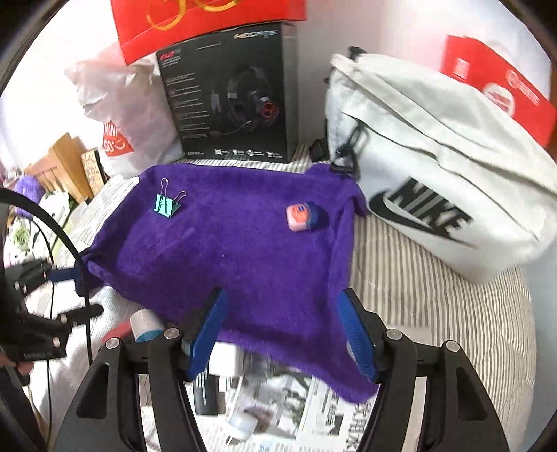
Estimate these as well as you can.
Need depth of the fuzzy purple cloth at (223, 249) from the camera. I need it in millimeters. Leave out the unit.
243

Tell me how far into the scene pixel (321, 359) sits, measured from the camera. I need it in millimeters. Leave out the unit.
139

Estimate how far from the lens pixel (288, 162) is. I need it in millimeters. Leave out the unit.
350

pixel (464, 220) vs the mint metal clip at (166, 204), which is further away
mint metal clip at (166, 204)

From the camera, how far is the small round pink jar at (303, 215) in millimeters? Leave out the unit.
242

